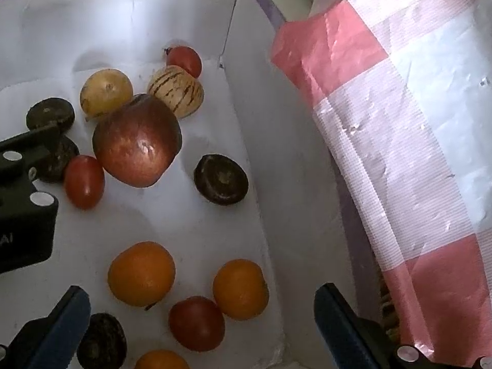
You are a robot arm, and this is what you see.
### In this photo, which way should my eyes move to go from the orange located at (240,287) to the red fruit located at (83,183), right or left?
left

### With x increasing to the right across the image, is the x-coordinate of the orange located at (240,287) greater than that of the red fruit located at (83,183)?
yes

